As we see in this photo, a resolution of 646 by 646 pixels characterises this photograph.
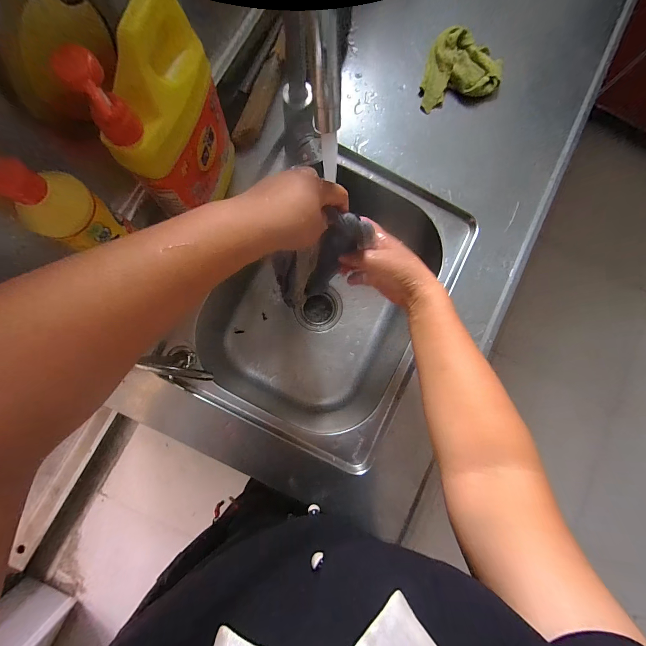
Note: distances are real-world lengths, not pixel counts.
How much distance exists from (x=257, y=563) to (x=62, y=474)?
4.198ft

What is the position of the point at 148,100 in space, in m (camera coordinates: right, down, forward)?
(-0.160, -0.204, 0.272)

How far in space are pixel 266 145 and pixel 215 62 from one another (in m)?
0.128

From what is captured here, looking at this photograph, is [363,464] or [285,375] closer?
[363,464]

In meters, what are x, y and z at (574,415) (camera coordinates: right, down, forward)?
(1.281, 0.473, 1.510)

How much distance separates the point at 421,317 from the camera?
0.346m

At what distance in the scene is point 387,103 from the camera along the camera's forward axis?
0.525 metres

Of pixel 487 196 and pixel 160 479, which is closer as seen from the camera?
pixel 487 196

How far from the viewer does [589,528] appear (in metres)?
1.495

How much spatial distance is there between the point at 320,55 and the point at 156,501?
55.99 inches

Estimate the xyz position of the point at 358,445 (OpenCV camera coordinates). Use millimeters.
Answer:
(55, 193, 466)

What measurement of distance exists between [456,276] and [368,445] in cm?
31.6

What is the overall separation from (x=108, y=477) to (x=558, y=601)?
1.370 metres

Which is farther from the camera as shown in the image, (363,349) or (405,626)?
(363,349)

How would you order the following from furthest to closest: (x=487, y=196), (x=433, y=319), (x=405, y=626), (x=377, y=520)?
(x=487, y=196) > (x=377, y=520) > (x=433, y=319) > (x=405, y=626)

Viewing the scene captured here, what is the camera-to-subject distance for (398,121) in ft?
1.714

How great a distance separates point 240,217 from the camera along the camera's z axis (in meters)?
0.204

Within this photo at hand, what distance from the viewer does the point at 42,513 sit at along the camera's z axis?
41.06 inches

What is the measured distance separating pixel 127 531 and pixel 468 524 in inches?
53.17

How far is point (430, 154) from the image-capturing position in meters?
0.528

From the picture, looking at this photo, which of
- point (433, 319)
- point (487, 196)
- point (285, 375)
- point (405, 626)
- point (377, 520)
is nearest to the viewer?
point (405, 626)

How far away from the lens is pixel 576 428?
4.954ft

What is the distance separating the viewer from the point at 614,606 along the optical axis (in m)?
0.186
